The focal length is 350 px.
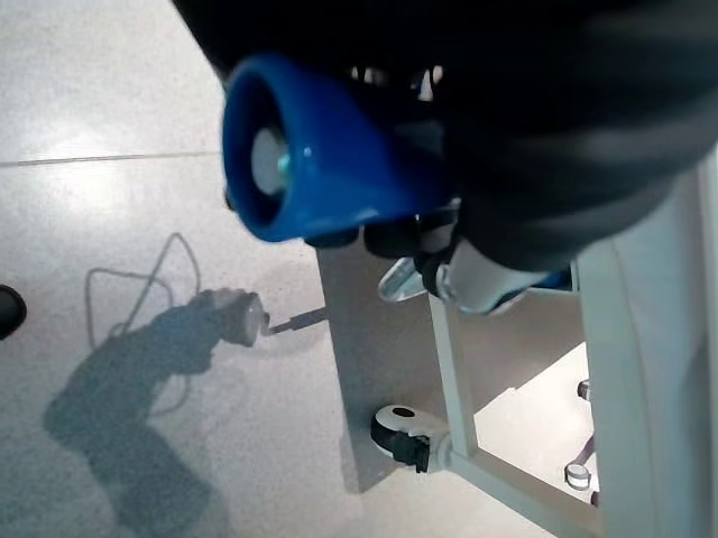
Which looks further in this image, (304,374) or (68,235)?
(304,374)

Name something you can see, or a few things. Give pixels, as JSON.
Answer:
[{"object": "bed caster", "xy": [407, 435]}]

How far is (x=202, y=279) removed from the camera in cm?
48.4

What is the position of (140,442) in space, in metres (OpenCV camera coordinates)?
(-0.291, 0.198, 0.456)

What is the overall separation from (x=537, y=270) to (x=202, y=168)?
50.7 cm

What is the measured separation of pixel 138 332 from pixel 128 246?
110 millimetres

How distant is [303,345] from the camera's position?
1.820 feet

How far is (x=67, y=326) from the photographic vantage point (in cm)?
42.0

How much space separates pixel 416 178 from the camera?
0.09 metres

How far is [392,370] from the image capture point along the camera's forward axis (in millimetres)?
644

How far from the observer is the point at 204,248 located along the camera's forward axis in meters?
0.48

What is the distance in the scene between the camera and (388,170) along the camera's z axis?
0.08 metres

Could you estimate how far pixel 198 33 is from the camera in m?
0.07

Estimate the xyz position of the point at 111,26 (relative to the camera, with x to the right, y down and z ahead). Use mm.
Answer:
(-313, -322, 430)

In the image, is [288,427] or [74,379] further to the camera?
[288,427]

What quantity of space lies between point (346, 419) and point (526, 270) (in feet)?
1.89

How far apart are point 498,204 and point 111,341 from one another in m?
0.51
